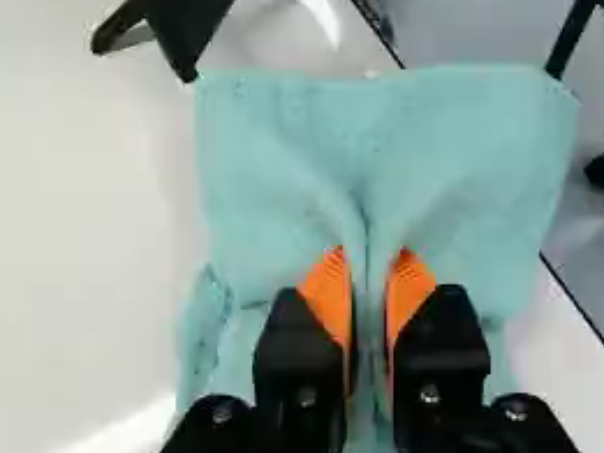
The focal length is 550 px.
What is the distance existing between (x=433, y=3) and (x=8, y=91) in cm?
118.0

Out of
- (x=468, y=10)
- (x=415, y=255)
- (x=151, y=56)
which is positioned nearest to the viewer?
(x=415, y=255)

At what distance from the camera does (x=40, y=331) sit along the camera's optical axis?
273mm

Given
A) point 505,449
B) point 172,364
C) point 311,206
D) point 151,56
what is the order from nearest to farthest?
1. point 505,449
2. point 311,206
3. point 172,364
4. point 151,56

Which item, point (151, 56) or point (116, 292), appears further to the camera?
point (151, 56)

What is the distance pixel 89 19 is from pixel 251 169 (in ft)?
0.652

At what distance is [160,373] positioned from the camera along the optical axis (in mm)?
258

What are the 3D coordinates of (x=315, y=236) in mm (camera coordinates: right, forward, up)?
(6, 211, -3)

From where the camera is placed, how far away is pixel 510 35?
48.56 inches

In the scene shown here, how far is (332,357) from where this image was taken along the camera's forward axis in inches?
5.41

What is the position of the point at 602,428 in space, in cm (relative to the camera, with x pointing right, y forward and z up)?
(12.7, 22.9, -8.5)

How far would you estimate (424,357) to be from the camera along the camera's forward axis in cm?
13.6

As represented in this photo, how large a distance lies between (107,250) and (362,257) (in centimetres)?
14.6

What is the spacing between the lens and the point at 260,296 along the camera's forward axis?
21.7 cm

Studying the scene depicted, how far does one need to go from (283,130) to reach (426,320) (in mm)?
106

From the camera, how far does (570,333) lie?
245mm

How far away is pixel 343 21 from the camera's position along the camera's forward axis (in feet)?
1.070

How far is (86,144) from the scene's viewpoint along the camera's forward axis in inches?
12.19

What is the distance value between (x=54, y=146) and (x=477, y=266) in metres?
0.233

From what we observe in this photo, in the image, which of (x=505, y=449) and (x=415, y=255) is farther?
(x=415, y=255)

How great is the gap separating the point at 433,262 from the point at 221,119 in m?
0.102

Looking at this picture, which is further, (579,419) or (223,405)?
(579,419)

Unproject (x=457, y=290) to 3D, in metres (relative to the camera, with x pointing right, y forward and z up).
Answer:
(0.044, 0.155, -0.018)
